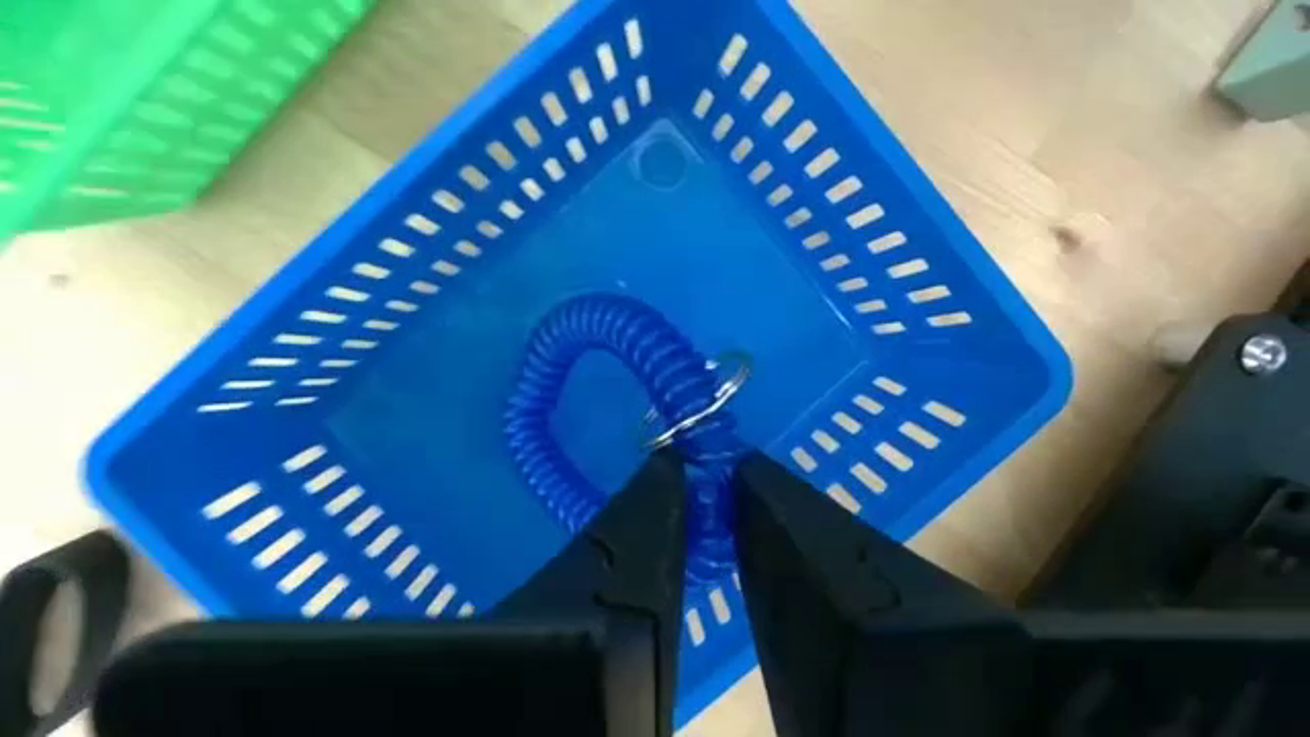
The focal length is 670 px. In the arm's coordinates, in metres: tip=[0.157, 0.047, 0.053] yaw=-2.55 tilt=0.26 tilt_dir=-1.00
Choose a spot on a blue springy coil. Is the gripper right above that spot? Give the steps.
Blue springy coil: pixel (613, 400)
Spot straight below the gripper: (716, 478)
Error right in the image ≈ -0.021 m
Error up in the image ≈ 0.002 m
Image right, in the arm's axes = (cos(yaw), sin(yaw)) = (cos(-2.55), sin(-2.55)) = (-0.830, -0.558)
Image up, in the arm's axes = (-sin(yaw), cos(yaw)) = (0.558, -0.830)
Move = error right × image right + error up × image up = -0.021 × (-0.830, -0.558) + 0.002 × (0.558, -0.830) = (0.019, 0.010) m
Goal = tip + move = (0.157, 0.047) + (0.019, 0.010) = (0.176, 0.057) m
Length of the move = √(0.019² + 0.010²) = 0.021 m
Lined up (within 0.02 m)? 0.021 ≥ 0.02, so no
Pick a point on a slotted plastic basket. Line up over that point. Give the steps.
Slotted plastic basket: pixel (287, 410)
Spot straight below the gripper: (716, 478)
Error right in the image ≈ -0.098 m
Error up in the image ≈ 0.002 m
Image right, in the arm's axes = (cos(yaw), sin(yaw)) = (cos(-2.55), sin(-2.55)) = (-0.830, -0.558)
Image up, in the arm's axes = (-sin(yaw), cos(yaw)) = (0.558, -0.830)
Move = error right × image right + error up × image up = -0.098 × (-0.830, -0.558) + 0.002 × (0.558, -0.830) = (0.082, 0.053) m
Goal = tip + move = (0.157, 0.047) + (0.082, 0.053) = (0.239, 0.100) m
Length of the move = √(0.082² + 0.053²) = 0.098 m
Lined up to begin with (within 0.02 m)? 0.098 ≥ 0.02, so no
